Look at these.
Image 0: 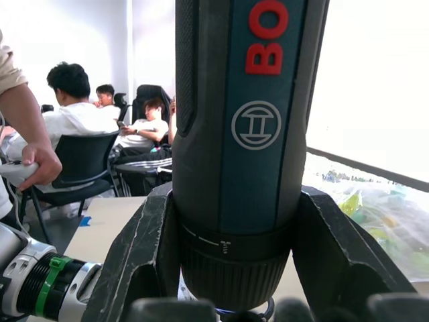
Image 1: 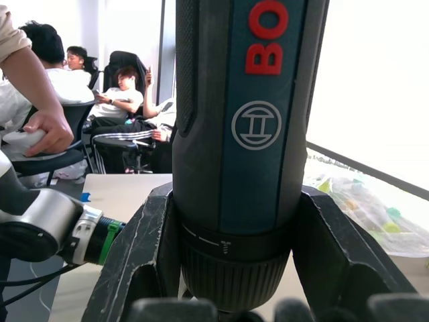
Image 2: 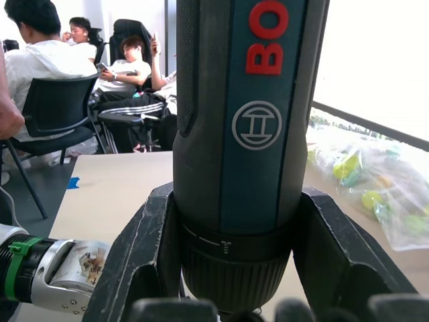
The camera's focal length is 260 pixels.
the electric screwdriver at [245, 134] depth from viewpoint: 6.1 cm
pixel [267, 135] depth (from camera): 6.1 cm
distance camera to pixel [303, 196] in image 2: 7.9 cm
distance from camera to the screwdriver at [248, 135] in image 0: 6.1 cm
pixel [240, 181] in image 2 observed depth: 6.4 cm
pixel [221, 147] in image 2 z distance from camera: 6.2 cm
